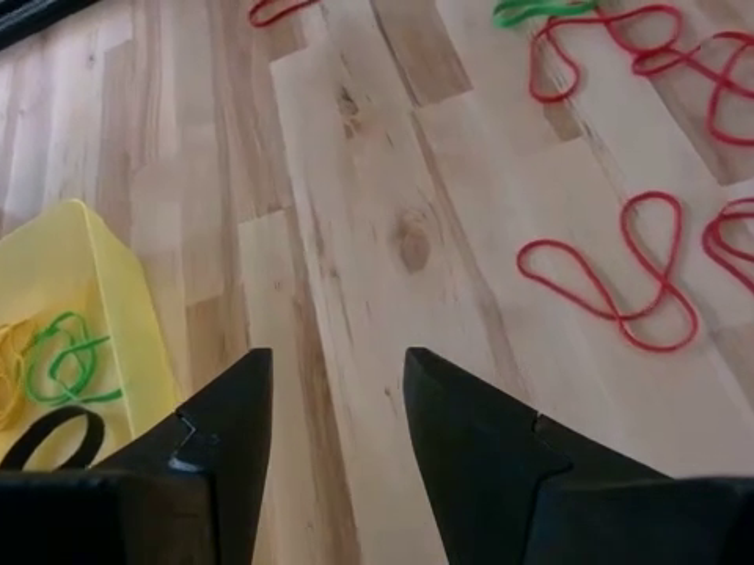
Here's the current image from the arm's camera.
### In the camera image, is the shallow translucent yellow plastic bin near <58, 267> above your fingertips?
Yes.

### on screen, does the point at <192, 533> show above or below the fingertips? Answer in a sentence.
The point at <192, 533> appears below the fingertips in the picture.

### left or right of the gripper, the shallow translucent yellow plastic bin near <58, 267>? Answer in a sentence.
Aligning the TCP with the shallow translucent yellow plastic bin near <58, 267> requires a shift to the left.

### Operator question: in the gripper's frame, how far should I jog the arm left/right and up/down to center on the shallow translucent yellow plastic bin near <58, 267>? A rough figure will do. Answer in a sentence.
To center the shallow translucent yellow plastic bin near <58, 267> on the tool axis, the gripper moves 185 millimeters left and 55 millimeters down.

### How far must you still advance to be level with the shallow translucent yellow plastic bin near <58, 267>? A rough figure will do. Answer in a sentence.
The approach-axis offset between the TCP and the shallow translucent yellow plastic bin near <58, 267> is 247 millimeters.

